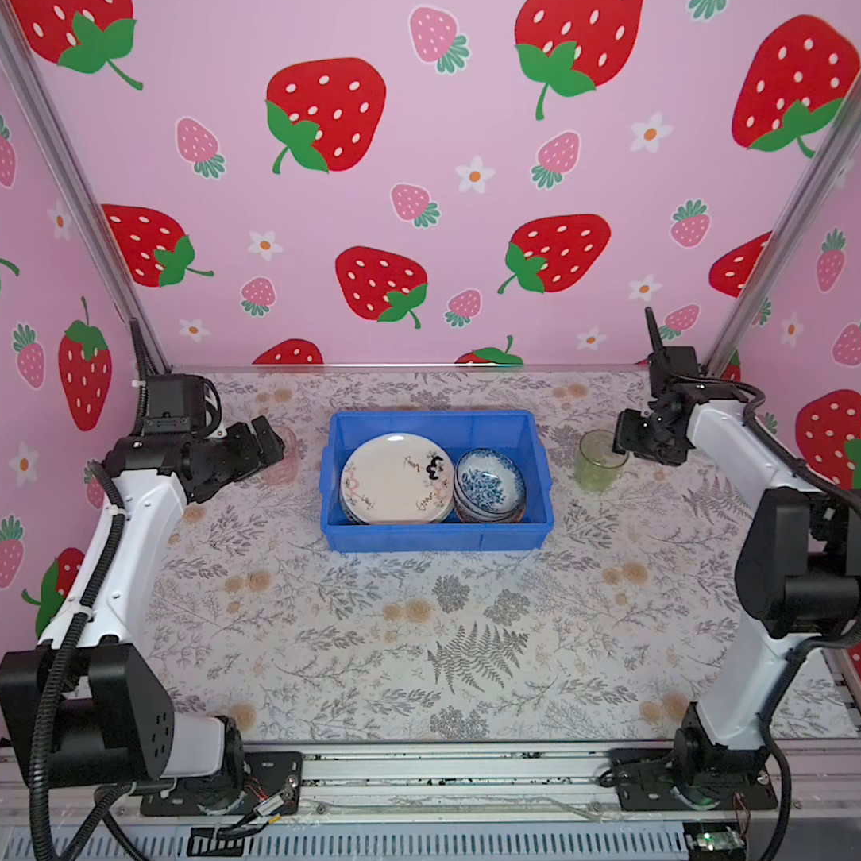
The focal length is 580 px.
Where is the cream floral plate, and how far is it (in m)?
(388, 479), 1.022 m
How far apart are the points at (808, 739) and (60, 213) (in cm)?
135.4
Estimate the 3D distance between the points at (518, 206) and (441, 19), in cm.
31.1
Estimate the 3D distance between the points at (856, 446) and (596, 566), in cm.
42.2
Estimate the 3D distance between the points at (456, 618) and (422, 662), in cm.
8.5
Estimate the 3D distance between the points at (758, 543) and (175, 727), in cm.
54.5
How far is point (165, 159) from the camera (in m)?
0.933
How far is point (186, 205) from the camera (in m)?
0.977
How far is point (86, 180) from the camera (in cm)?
94.6
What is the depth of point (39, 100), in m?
0.829
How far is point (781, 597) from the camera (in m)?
0.520
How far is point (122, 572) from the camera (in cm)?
47.1
